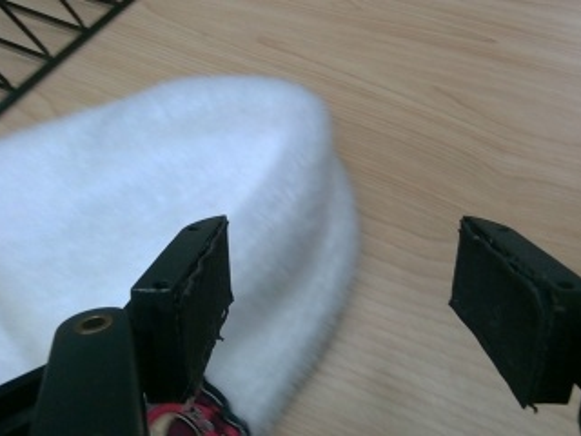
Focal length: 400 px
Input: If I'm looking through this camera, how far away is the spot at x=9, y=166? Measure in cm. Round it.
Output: Around 18 centimeters.
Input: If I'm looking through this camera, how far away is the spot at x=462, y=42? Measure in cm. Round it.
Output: Around 25 centimeters.
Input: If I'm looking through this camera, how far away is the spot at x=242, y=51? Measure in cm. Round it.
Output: Around 25 centimeters.
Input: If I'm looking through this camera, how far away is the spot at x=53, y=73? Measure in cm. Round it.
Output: Around 25 centimeters.
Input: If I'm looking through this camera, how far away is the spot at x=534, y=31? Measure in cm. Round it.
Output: Around 25 centimeters.
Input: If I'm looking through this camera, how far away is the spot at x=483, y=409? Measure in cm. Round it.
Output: Around 14 centimeters.
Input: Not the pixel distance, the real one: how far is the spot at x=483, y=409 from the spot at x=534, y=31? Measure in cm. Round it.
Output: Close to 24 centimeters.
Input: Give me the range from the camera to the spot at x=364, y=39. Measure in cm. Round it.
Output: Its depth is about 25 centimeters.
